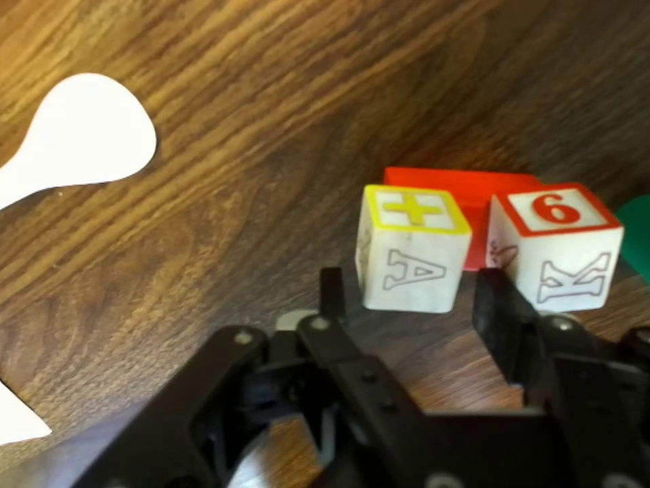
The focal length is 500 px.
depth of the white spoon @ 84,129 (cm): 17.6
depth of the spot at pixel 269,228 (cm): 21.0
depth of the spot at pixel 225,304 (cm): 23.2
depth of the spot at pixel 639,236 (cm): 19.4
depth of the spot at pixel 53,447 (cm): 29.0
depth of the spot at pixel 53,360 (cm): 25.0
